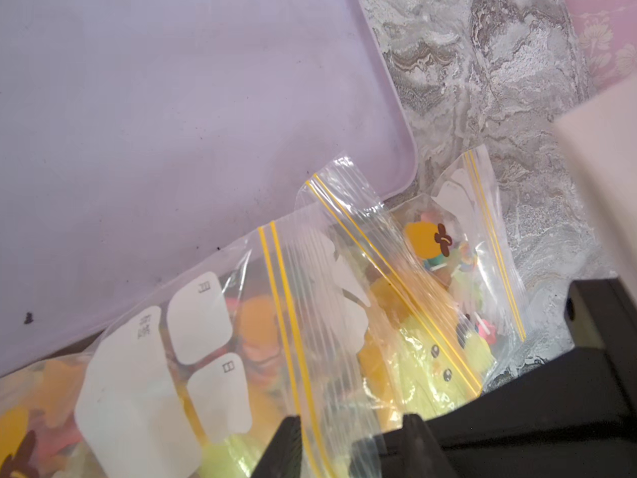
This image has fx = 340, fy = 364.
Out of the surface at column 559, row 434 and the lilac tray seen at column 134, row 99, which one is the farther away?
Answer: The lilac tray seen at column 134, row 99.
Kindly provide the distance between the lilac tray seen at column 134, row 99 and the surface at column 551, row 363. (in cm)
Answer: Approx. 23.0 cm.
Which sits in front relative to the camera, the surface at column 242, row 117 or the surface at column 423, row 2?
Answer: The surface at column 242, row 117.
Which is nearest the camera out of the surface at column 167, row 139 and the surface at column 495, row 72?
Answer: The surface at column 167, row 139.
